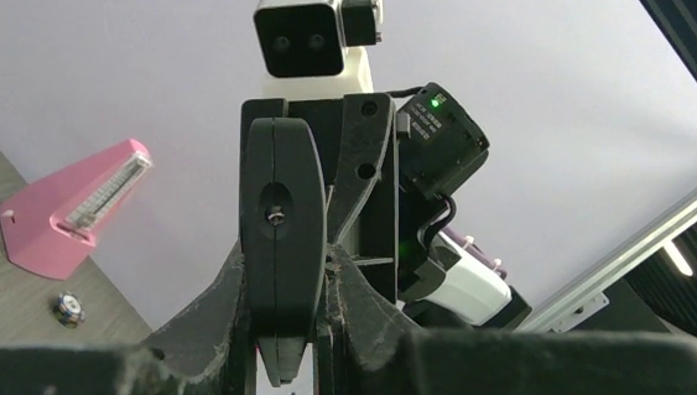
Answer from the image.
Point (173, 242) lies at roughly 84.4 cm from the camera.
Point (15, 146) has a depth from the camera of 78.4 cm.
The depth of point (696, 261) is 387.9 cm.
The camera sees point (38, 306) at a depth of 61.3 cm.
